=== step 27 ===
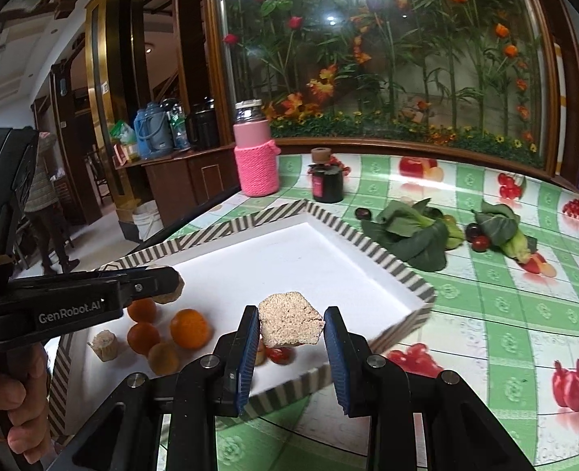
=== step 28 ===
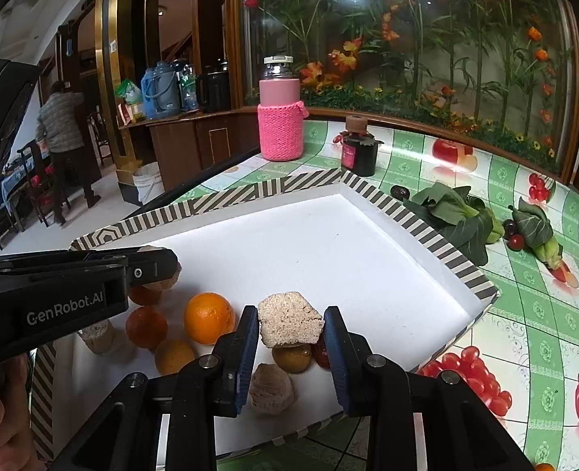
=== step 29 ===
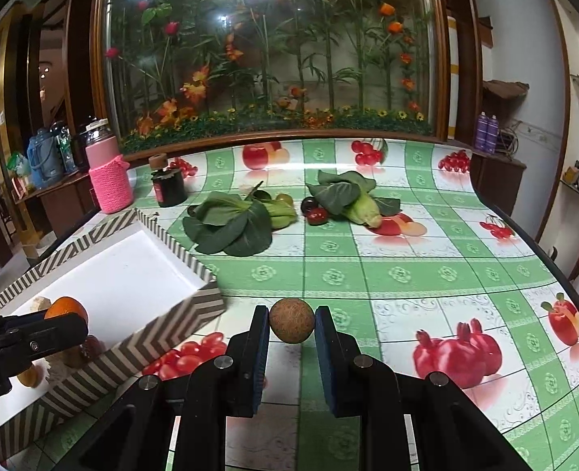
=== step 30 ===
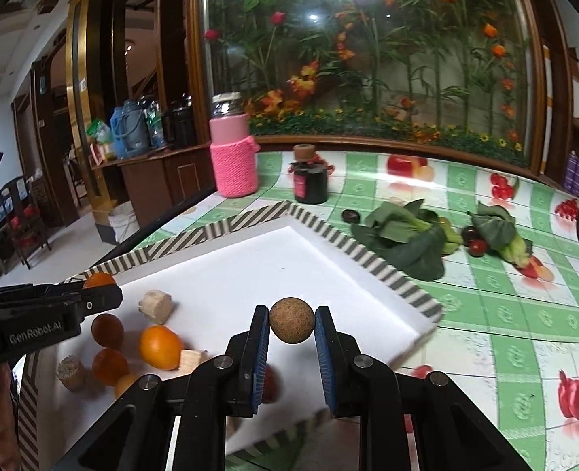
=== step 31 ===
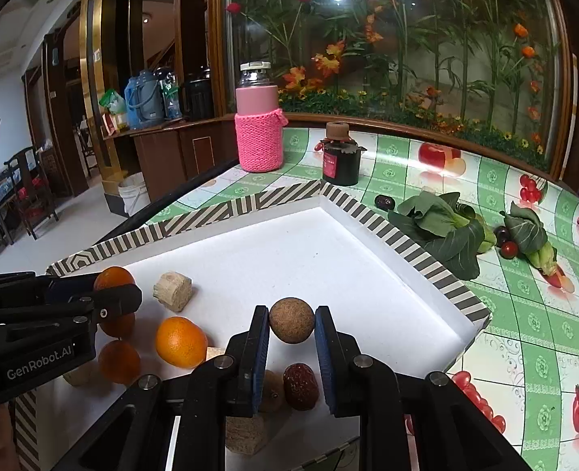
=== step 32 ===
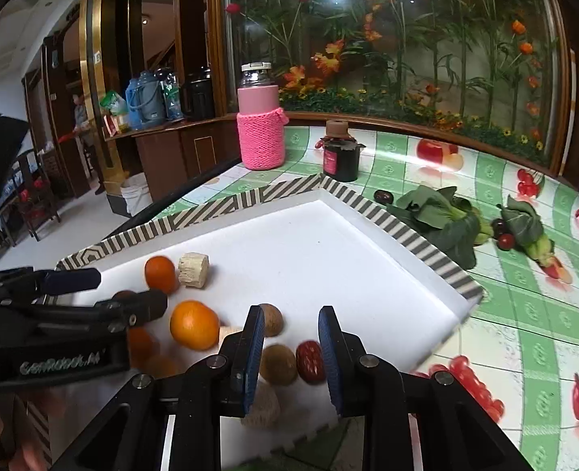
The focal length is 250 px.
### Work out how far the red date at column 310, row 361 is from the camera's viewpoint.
~5.1 inches.

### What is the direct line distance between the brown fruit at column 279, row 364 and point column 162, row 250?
~7.1 inches.

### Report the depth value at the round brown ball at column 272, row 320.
~6.3 inches.

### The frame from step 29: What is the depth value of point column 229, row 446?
~4.1 inches.

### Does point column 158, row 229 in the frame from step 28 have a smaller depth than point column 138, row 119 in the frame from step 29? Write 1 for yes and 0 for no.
1

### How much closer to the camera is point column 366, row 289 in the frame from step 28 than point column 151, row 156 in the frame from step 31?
43.7 inches.

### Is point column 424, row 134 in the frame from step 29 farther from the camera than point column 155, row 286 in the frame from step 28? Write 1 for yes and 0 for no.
1

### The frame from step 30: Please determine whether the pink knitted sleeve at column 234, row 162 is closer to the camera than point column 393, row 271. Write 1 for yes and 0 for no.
0

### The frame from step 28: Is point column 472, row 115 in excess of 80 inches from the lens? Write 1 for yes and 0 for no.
0

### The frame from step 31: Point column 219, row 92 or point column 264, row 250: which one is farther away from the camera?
Point column 219, row 92.

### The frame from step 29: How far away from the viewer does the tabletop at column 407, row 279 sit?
~8.9 inches.

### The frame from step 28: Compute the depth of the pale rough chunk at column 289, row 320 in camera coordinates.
~4.5 inches.

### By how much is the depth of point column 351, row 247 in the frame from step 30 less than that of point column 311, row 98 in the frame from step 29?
33.7 inches.

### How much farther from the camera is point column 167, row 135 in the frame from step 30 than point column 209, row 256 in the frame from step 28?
39.7 inches.

